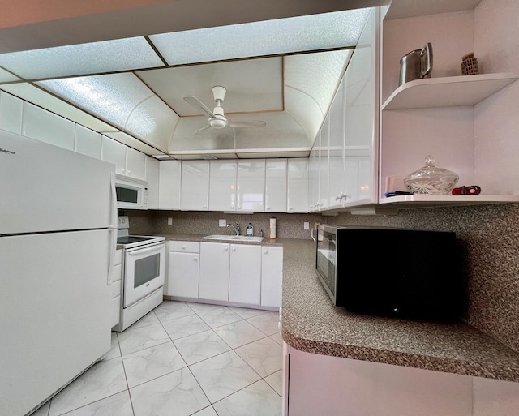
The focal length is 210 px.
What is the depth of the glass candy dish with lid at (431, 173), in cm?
64.4
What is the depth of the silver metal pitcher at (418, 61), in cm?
68.8
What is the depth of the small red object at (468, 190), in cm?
60.8
